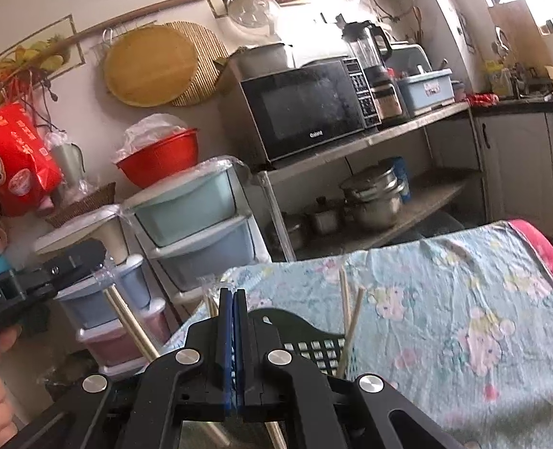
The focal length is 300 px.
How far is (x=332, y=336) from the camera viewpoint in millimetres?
278

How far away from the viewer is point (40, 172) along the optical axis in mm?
743

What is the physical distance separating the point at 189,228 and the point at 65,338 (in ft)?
2.648

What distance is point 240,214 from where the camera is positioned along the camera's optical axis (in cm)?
88.0

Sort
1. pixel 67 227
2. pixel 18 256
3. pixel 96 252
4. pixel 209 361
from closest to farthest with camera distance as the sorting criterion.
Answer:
1. pixel 209 361
2. pixel 96 252
3. pixel 67 227
4. pixel 18 256

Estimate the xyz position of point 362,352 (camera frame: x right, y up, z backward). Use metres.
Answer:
(0.129, -0.182, -0.385)

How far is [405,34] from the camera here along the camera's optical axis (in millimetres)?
1403

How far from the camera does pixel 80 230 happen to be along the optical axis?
70.2cm

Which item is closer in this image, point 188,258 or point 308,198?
point 188,258

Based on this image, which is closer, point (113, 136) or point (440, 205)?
point (113, 136)

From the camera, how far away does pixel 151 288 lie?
86.8 centimetres

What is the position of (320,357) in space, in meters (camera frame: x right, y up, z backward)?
(0.051, -0.139, -0.288)

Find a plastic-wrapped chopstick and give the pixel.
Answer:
(128, 318)

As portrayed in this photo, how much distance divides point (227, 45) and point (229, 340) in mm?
1287

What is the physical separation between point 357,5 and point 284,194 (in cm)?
118.5

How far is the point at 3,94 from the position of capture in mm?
740

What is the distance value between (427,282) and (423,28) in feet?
5.482

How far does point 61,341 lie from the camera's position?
3.083 feet
